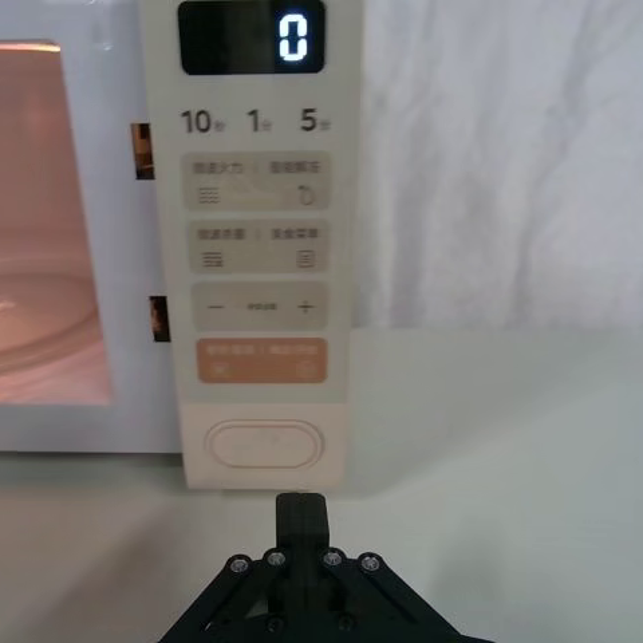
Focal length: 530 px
Farther one, the display at (228, 36) or the button at (237, 442)?
Answer:
The button
What is the longest measurement of the button at (237, 442)? I need it in centimeters.
Answer:
5.7 cm
In the actual world, the display at (228, 36) is how far from the button at (237, 442)? I need it in centimeters.
Answer:
17.6 cm
